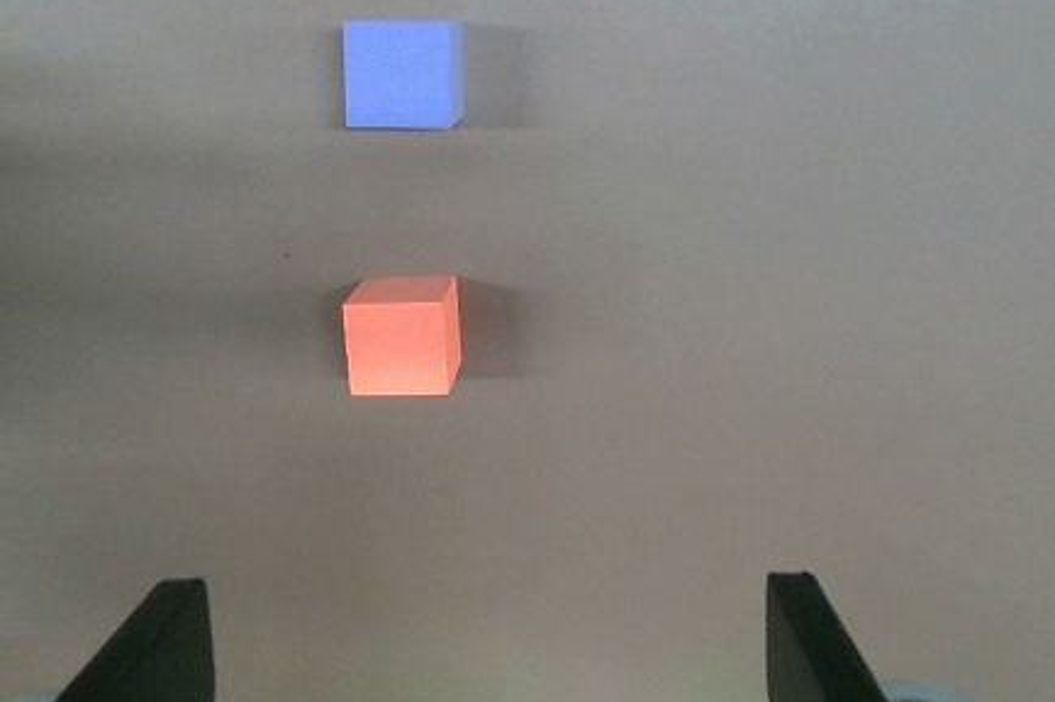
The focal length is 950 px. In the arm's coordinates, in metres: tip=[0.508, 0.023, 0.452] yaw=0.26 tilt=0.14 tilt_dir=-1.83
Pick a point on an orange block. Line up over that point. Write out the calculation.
Orange block: pixel (403, 340)
Spot straight below the gripper: (576, 173)
Offset right in the image ≈ -0.105 m
Offset up in the image ≈ -0.092 m
Image right, in the arm's axes = (cos(yaw), sin(yaw)) = (cos(0.26), sin(0.26)) = (0.966, 0.257)
Image up, in the arm's axes = (-sin(yaw), cos(yaw)) = (-0.257, 0.966)
Move = offset right * image right + offset up * image up = -0.105 * (0.966, 0.257) + (-0.092) * (-0.257, 0.966) = (-0.078, -0.116) m
New position = tip + move = (0.508, 0.023) + (-0.078, -0.116) = (0.430, -0.093) m
Distance to move = sqrt((-0.078)^2 + (-0.116)^2) = 0.140 m
Lined up to begin with (within 0.02 m)? 0.140 >= 0.02, so no
